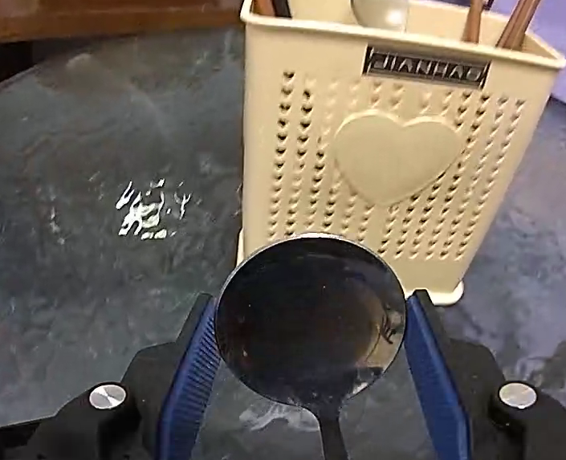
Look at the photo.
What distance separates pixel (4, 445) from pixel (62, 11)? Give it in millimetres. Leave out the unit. 741
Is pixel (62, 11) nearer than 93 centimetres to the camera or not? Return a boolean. true
